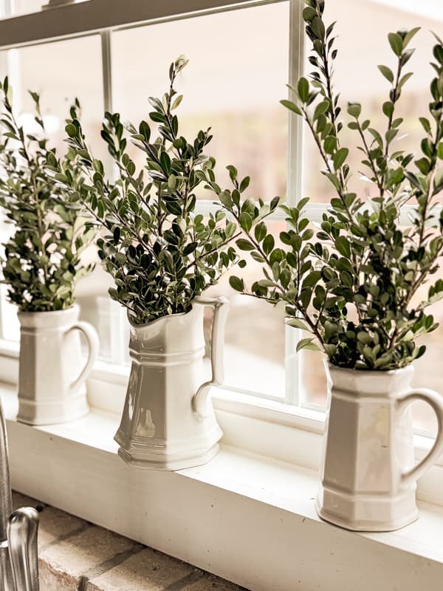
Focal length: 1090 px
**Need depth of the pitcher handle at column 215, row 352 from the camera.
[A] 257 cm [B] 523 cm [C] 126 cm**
[C]

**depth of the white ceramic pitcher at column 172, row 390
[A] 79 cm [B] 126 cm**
[B]

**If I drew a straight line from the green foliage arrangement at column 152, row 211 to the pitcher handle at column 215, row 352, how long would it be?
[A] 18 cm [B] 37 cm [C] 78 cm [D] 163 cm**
[A]

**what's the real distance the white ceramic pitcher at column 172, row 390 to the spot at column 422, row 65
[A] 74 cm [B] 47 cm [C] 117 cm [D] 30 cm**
[B]

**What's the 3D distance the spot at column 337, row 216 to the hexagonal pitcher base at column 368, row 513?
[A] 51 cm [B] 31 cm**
[B]

